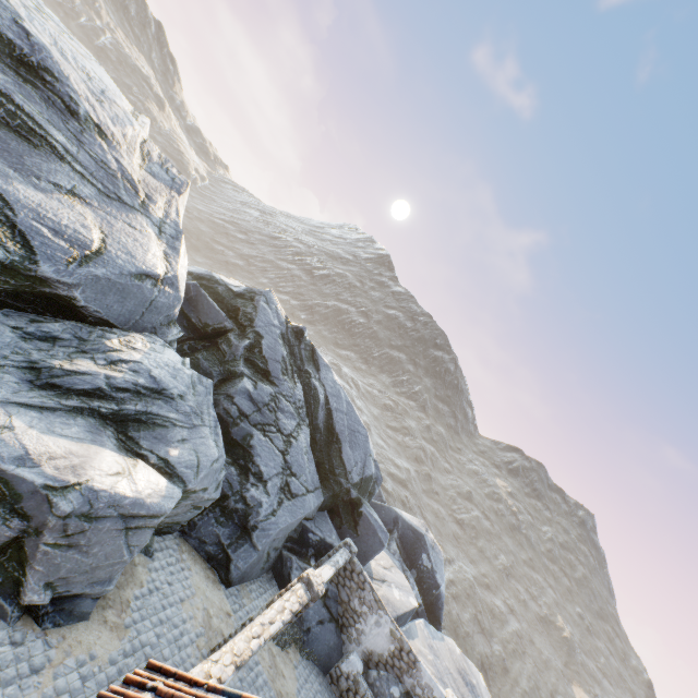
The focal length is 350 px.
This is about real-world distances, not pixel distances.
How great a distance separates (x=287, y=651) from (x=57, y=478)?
34.1ft

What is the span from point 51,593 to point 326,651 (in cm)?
1093

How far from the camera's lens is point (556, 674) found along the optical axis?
4525 centimetres

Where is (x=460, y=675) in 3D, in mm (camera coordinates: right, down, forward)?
(5671, 16569, 17703)

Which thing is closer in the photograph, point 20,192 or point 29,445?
point 29,445

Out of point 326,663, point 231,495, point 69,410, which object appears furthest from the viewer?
point 326,663

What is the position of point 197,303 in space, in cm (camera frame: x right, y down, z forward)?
(-692, -207, 1598)

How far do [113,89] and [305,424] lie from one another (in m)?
15.3

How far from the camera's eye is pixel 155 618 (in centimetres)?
848

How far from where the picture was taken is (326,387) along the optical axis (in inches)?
742

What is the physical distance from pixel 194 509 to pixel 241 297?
1093cm

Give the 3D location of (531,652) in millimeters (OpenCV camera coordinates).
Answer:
(23031, 38294, 44000)

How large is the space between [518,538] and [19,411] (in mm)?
85765

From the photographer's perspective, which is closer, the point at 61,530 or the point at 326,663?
the point at 61,530

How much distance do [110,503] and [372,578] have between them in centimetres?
1457

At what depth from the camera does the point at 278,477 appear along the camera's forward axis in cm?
1345

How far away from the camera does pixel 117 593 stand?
26.5 ft

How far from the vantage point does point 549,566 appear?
243 ft

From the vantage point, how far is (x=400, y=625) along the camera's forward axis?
17.3 m

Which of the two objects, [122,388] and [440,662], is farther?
[440,662]

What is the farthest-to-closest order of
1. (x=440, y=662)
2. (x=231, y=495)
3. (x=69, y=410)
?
(x=440, y=662), (x=231, y=495), (x=69, y=410)

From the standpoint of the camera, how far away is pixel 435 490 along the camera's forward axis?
5969cm

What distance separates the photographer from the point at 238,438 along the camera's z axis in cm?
1305
